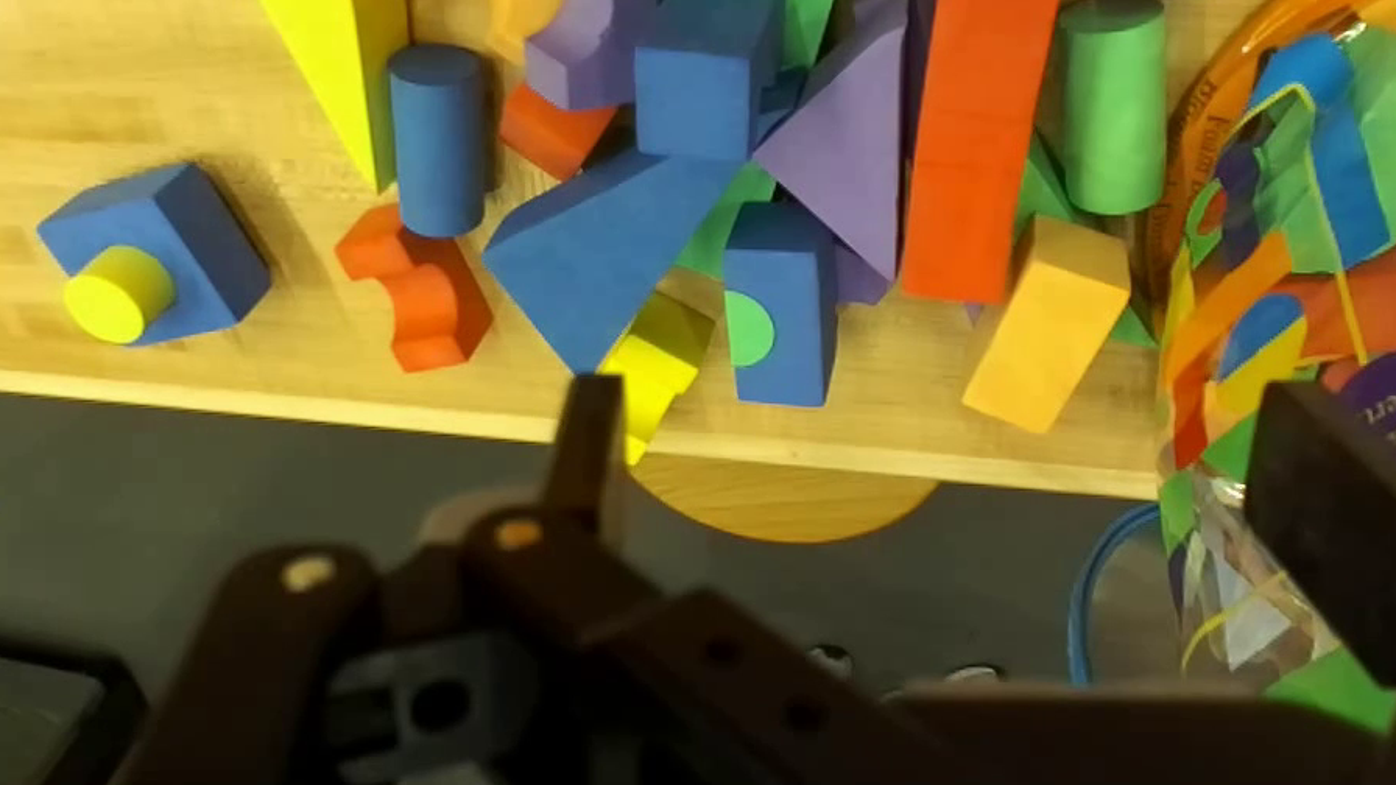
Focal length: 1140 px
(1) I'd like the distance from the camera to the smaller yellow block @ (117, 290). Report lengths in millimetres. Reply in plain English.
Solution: The smaller yellow block @ (117, 290) lies at roughly 527 mm from the camera.
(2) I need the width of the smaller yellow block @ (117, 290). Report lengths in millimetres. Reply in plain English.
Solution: The smaller yellow block @ (117, 290) is roughly 49 mm across.
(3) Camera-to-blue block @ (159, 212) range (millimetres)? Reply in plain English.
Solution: In camera coordinates, the blue block @ (159, 212) has a depth of 526 mm.
